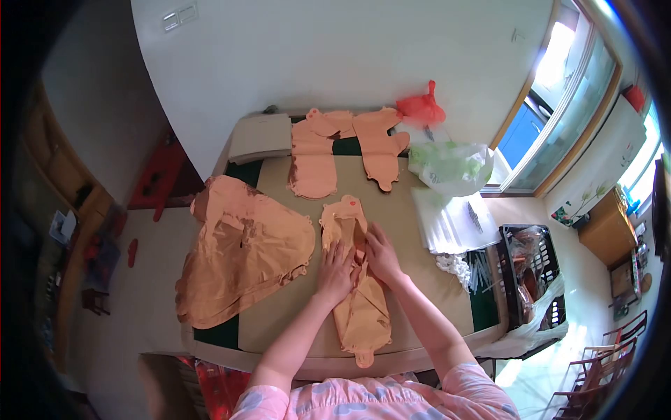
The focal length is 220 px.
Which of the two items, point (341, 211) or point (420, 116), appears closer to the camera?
point (341, 211)

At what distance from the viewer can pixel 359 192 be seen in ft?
2.067

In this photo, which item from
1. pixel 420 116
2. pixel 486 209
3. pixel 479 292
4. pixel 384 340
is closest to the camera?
pixel 384 340

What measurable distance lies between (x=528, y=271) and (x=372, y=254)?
634mm

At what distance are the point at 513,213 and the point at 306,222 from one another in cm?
188.7

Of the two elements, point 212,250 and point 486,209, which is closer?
point 212,250

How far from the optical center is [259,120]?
692 millimetres

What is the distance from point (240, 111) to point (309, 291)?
2.797ft

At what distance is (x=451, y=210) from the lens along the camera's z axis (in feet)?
1.978

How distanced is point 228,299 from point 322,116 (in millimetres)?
734

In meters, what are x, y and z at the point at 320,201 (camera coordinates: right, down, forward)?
(-0.058, -0.019, 0.605)

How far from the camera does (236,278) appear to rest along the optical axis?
0.474 meters

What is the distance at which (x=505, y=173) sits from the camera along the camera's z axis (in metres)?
1.878

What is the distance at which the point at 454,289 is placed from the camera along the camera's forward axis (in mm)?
488

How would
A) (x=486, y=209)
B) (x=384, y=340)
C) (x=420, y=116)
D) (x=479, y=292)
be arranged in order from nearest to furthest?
1. (x=384, y=340)
2. (x=479, y=292)
3. (x=486, y=209)
4. (x=420, y=116)

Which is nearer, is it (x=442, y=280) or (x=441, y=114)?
(x=442, y=280)

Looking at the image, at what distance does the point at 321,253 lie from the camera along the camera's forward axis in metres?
0.522

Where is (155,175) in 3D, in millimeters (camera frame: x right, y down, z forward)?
(-1762, -310, 1450)

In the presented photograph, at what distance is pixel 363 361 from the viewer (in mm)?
395

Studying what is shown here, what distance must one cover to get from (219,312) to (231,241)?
196mm

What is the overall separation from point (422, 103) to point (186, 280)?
3.614ft

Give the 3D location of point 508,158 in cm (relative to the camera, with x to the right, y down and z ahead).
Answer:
(192.3, -57.4, 185.6)

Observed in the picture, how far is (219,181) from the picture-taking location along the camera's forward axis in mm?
625
